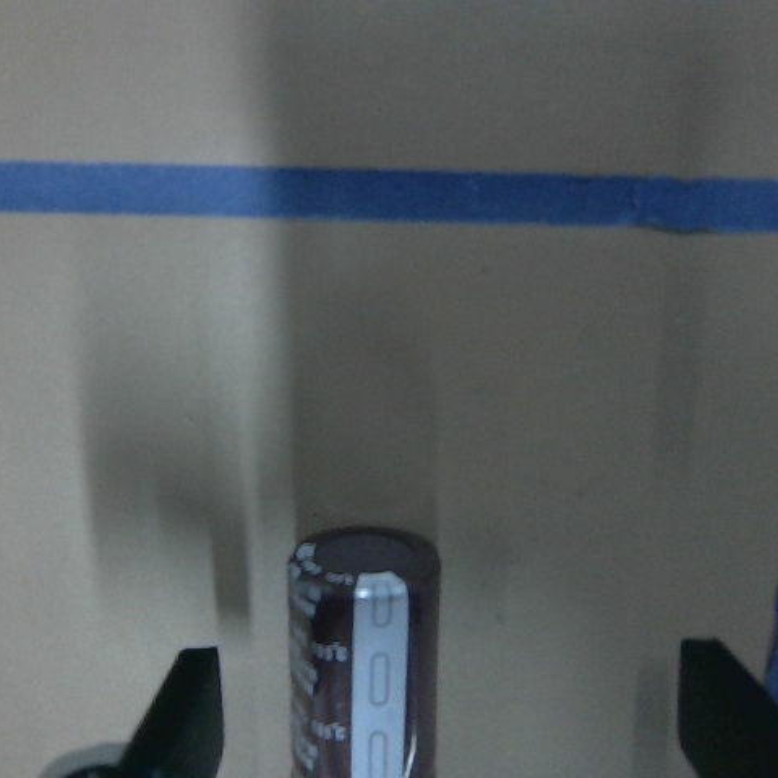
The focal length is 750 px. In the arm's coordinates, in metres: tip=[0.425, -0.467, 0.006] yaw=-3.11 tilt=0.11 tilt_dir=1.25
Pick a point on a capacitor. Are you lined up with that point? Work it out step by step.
Capacitor: pixel (365, 582)
Spot straight below the gripper: (443, 660)
Error right in the picture ≈ -0.015 m
Error up in the picture ≈ 0.026 m
Picture right, in the arm's axes = (cos(yaw), sin(yaw)) = (cos(-3.11), sin(-3.11)) = (-1.000, -0.032)
Picture up, in the arm's axes = (-sin(yaw), cos(yaw)) = (0.032, -1.000)
Move = error right × picture right + error up × picture up = -0.015 × (-1.000, -0.032) + 0.026 × (0.032, -1.000) = (0.016, -0.026) m
Target = tip + move = (0.425, -0.467) + (0.016, -0.026) = (0.441, -0.493) m
Length of the move = √(0.016² + (-0.026)²) = 0.031 m
Lined up (within 0.02 m)? 0.031 ≥ 0.02, so no
